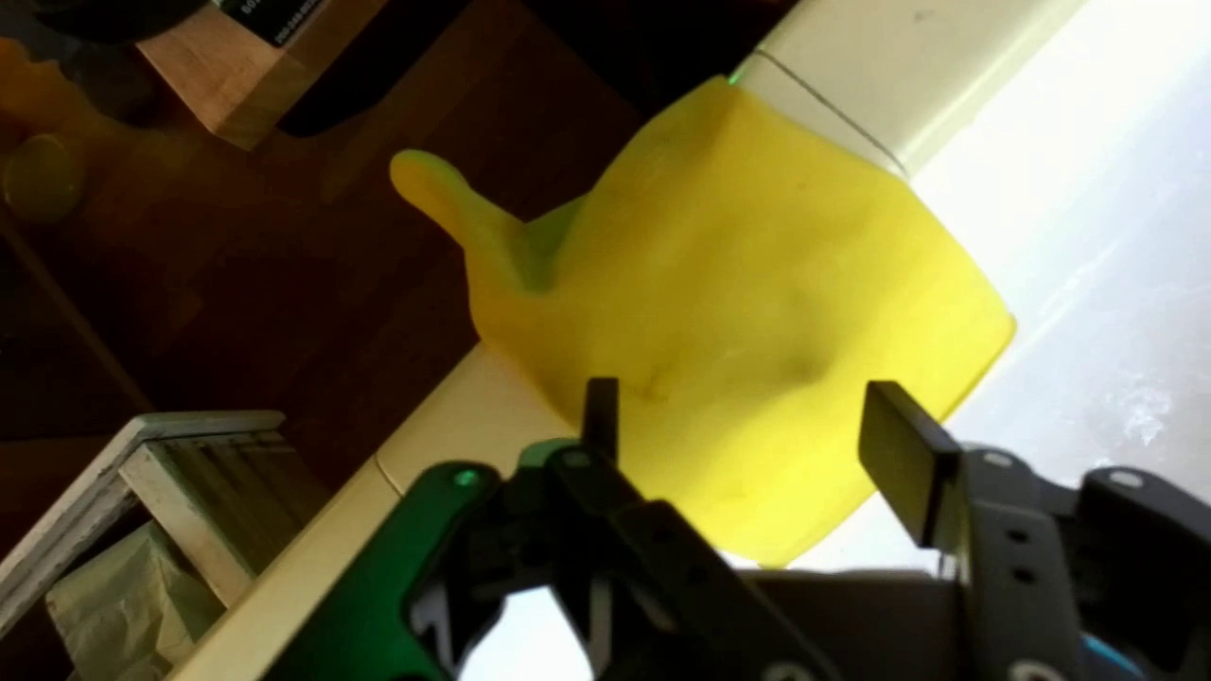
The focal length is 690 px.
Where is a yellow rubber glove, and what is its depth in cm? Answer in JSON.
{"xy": [756, 285], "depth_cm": 17.5}
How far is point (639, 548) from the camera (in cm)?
9.1
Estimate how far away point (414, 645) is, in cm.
8.2
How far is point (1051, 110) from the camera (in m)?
0.189
